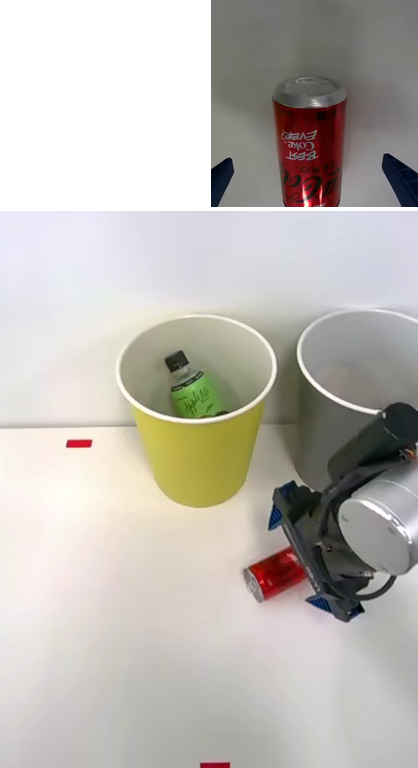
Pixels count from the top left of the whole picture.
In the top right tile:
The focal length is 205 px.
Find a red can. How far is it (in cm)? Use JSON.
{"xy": [309, 146], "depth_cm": 13.6}
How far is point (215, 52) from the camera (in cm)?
19.1
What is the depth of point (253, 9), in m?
0.163
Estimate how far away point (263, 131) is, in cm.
21.0
